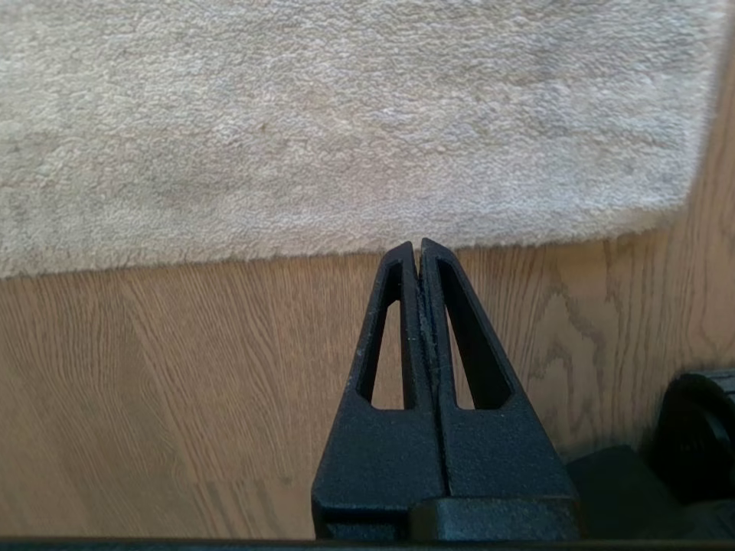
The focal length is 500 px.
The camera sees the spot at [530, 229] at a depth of 16 in.
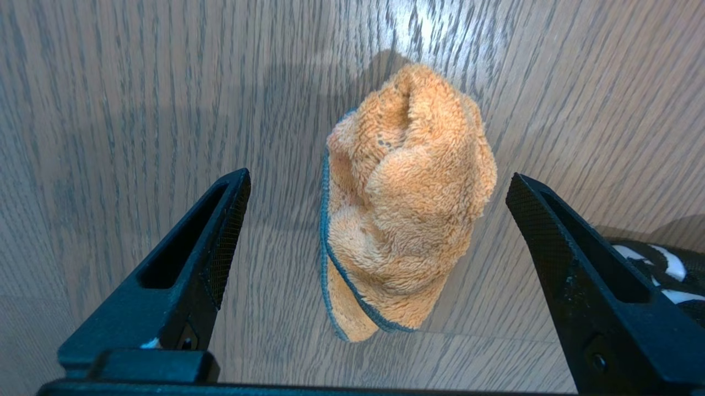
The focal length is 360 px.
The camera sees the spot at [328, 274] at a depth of 8 in.
